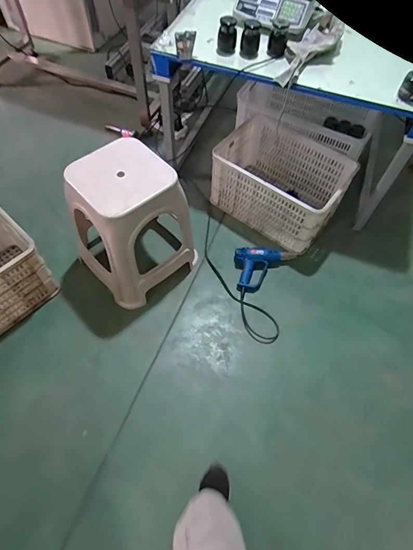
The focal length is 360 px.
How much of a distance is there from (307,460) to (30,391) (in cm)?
97.9

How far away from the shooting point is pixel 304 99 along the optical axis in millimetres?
1975

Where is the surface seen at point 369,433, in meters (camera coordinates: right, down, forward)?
(0.540, 0.528, 1.201)

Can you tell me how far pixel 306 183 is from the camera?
1.711m

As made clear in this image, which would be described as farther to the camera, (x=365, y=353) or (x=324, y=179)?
(x=324, y=179)

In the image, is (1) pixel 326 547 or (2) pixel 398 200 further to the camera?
(2) pixel 398 200

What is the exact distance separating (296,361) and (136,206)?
2.623 feet

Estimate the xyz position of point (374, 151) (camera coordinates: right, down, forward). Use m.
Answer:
(0.874, -0.647, 1.883)

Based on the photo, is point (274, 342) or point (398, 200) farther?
point (398, 200)

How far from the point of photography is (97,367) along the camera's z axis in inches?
51.36

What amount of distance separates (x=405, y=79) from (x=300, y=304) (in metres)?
0.837

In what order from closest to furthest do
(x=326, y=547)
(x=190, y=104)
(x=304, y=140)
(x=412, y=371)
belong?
(x=326, y=547), (x=412, y=371), (x=304, y=140), (x=190, y=104)

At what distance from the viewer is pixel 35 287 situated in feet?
4.396

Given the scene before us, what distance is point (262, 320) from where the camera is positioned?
1421mm

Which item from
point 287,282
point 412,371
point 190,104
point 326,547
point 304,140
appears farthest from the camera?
point 190,104

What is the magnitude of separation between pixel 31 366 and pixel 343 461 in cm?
111.8

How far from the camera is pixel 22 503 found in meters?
1.128

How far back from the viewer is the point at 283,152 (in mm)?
1715

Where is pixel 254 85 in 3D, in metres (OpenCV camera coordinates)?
(0.242, -0.966, 1.840)

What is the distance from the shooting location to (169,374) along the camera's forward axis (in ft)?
4.253

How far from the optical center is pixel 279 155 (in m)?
1.731

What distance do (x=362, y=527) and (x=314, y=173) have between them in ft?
4.468

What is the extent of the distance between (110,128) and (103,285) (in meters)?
0.984
